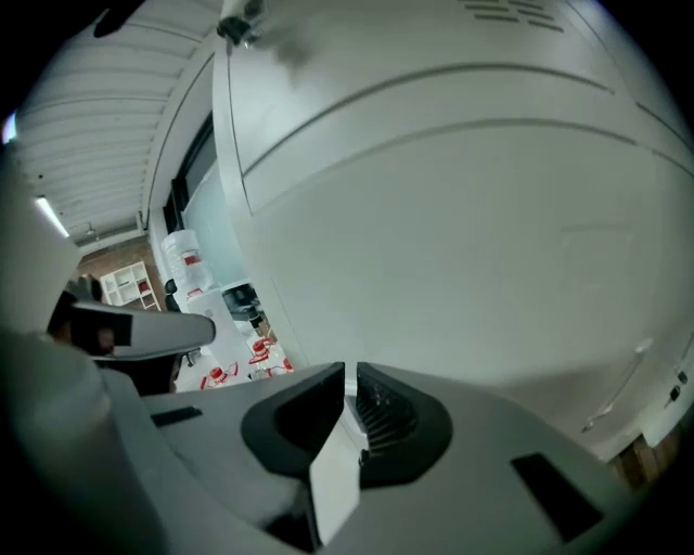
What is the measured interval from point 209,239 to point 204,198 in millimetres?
443

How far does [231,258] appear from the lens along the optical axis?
1.390m

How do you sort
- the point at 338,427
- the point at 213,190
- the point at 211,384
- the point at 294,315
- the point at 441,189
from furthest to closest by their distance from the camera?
the point at 213,190 → the point at 211,384 → the point at 338,427 → the point at 294,315 → the point at 441,189

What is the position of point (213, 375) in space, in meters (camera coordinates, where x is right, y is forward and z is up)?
(-0.667, 0.593, -0.469)

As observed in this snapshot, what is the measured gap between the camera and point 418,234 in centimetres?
6.7

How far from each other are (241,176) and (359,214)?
0.093 meters

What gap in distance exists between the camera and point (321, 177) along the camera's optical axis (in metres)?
0.074

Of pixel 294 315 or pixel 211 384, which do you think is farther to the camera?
pixel 211 384

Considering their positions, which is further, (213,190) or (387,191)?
(213,190)

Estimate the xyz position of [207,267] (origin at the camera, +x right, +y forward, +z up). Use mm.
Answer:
(-1074, 1011, 94)

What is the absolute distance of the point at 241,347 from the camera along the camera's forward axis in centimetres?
107.9

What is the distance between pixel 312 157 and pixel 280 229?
4.5 cm

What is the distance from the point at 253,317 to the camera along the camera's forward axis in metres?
1.109

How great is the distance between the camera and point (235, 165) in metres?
0.090

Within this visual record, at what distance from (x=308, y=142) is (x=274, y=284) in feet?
0.305

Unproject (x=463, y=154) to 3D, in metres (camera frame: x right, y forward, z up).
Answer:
(0.044, 0.047, 0.049)

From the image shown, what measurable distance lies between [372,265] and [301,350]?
0.319 feet

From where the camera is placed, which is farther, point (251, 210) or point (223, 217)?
point (223, 217)

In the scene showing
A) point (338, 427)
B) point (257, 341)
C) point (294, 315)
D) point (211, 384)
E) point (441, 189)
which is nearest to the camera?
point (441, 189)

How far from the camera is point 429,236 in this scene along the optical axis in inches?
2.56

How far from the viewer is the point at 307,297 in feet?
0.345

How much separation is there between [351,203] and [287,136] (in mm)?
56

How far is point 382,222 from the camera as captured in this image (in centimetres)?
7.0
